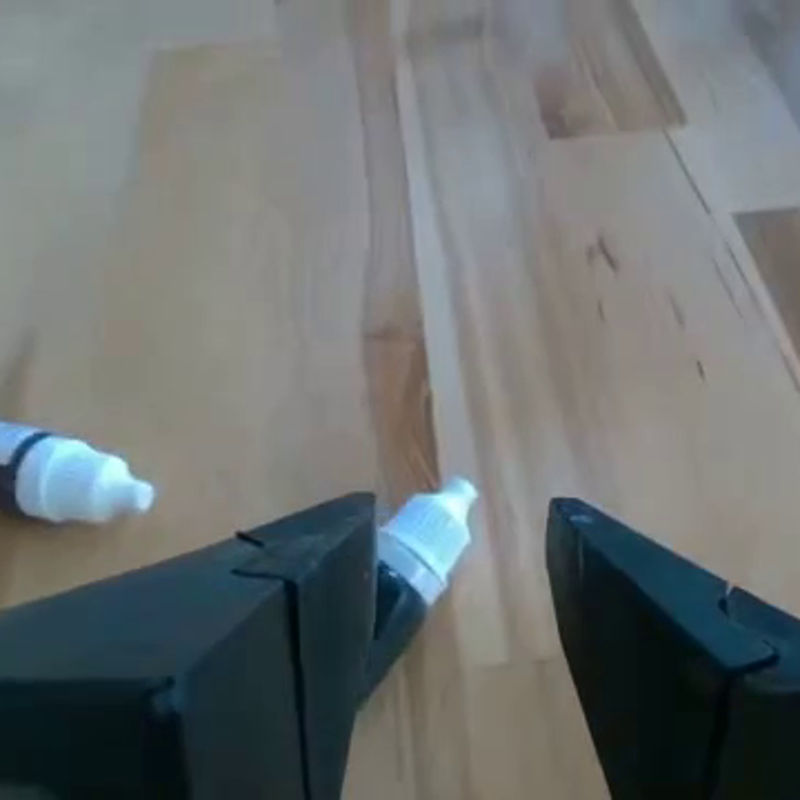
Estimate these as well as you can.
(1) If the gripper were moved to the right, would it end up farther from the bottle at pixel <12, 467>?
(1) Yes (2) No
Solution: (1) Yes
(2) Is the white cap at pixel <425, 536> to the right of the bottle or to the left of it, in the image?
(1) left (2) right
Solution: (2) right
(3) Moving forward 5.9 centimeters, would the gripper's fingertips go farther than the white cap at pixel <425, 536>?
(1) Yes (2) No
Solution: (1) Yes
